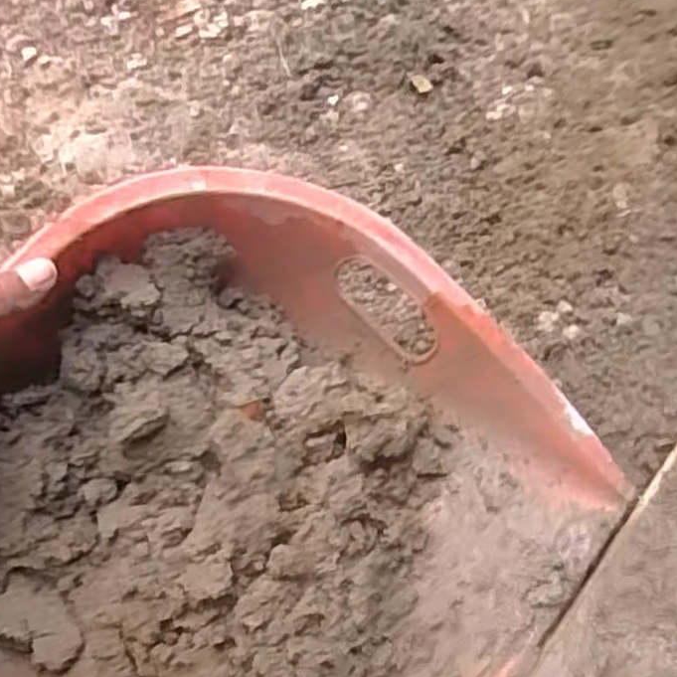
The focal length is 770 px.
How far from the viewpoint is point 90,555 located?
50.7 centimetres

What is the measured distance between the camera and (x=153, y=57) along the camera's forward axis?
744 mm

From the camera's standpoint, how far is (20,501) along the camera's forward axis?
0.484 meters

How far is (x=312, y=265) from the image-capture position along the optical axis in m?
0.558

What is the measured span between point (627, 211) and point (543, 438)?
0.243m

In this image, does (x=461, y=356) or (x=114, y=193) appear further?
(x=461, y=356)

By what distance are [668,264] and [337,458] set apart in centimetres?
33.8

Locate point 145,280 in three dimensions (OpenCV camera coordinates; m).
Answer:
(-0.125, -0.031, 0.520)

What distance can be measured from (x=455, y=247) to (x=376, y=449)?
0.727 ft

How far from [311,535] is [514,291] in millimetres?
271

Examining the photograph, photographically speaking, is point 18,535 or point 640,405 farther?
point 640,405

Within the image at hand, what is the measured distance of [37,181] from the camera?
25.95 inches

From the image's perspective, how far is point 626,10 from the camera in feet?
2.565

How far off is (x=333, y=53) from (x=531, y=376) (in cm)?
36.5

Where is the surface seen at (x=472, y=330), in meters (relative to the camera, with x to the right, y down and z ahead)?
(0.093, 0.000, 0.537)

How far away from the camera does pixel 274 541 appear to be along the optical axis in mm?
473

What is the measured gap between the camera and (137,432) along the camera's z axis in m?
0.484

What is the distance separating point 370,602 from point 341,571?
0.028m

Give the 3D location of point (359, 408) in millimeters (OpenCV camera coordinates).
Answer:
(14, 51, 512)

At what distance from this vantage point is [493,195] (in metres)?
0.679
